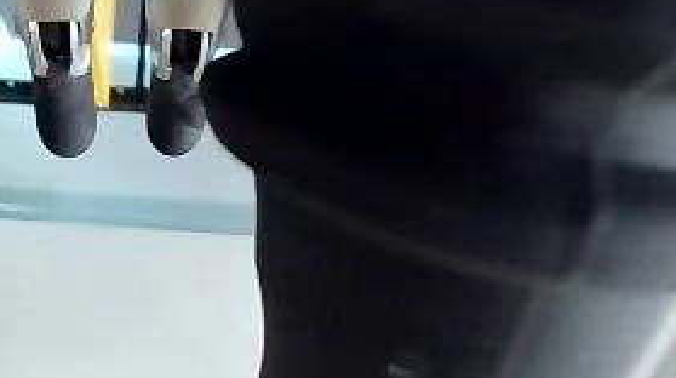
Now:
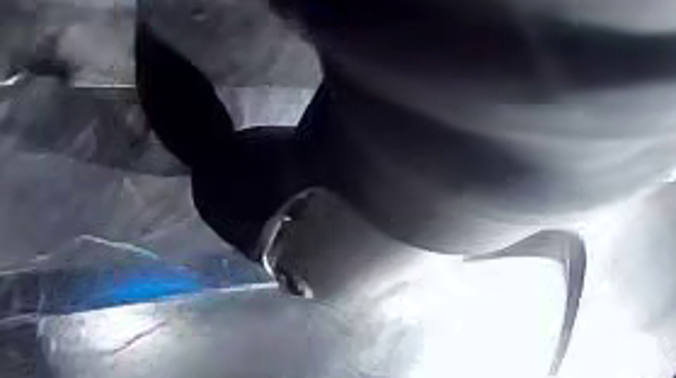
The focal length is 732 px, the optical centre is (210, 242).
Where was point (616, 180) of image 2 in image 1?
moved
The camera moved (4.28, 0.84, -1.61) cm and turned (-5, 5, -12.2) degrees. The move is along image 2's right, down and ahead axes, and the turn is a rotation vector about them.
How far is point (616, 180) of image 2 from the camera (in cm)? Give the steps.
Same point in image 1: it moved, so can't triangulate
Depth ≈ 6.5 cm
